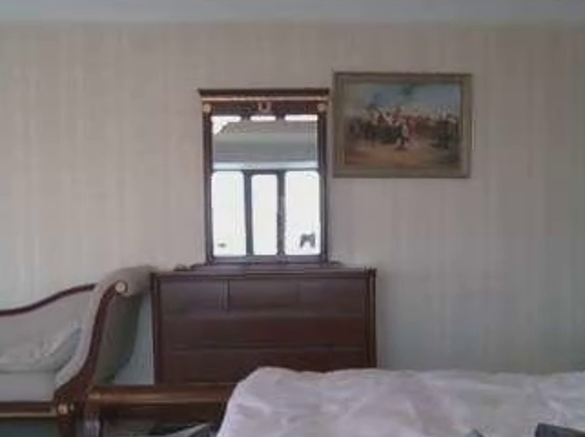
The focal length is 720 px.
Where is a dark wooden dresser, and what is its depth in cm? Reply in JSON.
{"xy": [226, 321], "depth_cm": 373.1}
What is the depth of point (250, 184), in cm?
414.5
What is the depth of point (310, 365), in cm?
376.6
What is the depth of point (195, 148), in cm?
413.8
